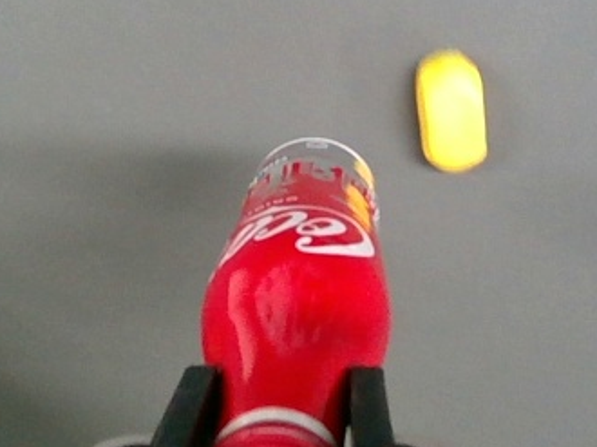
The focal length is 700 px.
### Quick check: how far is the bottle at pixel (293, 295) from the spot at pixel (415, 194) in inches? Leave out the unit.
14.8

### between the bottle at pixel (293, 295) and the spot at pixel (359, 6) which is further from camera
spot at pixel (359, 6)

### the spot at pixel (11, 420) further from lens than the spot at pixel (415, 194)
Yes.

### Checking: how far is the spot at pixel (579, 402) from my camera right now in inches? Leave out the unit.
22.7

